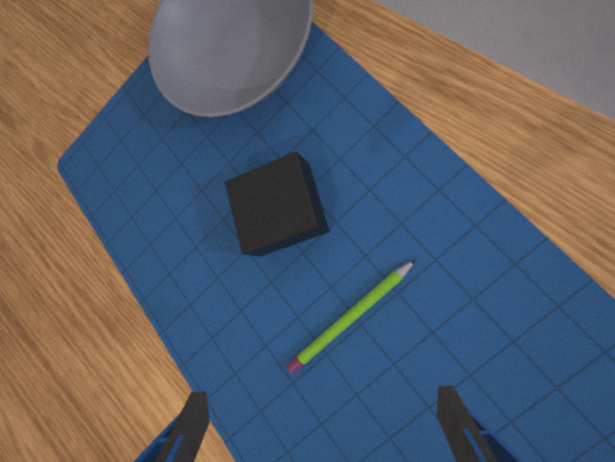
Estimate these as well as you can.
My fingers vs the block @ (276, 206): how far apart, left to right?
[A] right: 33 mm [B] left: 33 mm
[B] left: 33 mm

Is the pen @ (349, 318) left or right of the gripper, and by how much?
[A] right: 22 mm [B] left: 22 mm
[A] right: 22 mm

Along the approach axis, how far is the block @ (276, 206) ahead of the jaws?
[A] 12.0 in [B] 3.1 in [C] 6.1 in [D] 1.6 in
[C] 6.1 in

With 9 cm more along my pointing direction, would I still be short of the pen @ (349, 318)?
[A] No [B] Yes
[B] Yes

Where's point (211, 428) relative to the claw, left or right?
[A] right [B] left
[B] left

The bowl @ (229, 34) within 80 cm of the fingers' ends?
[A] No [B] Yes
[B] Yes

